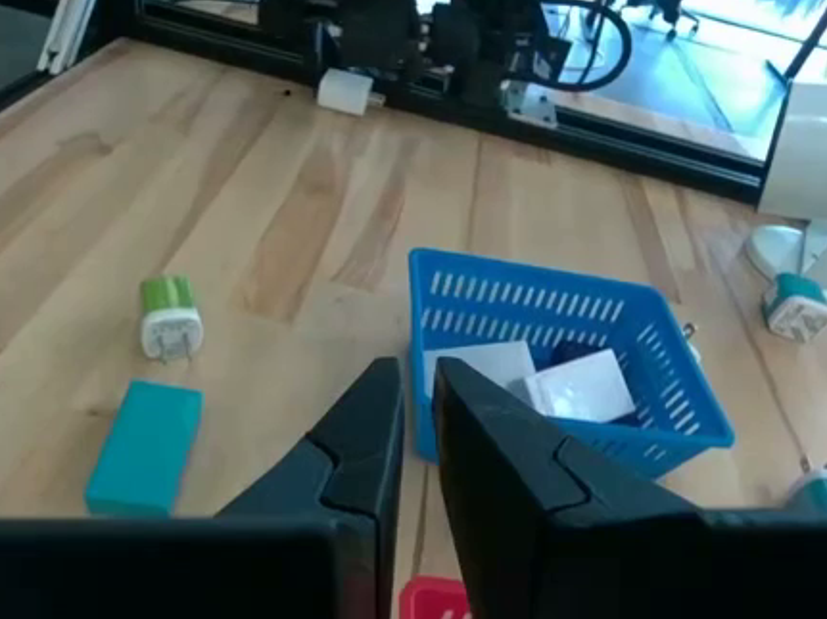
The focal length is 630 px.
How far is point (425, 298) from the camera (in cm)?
36.4
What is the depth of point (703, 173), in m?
0.612
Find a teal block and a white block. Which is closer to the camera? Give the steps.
Teal block: at (141, 462), depth: about 26.8 cm
White block: at (576, 391), depth: about 31.0 cm
Compare the depths: 26.8 < 31.0
Closer to the camera: teal block
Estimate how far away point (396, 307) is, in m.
0.398
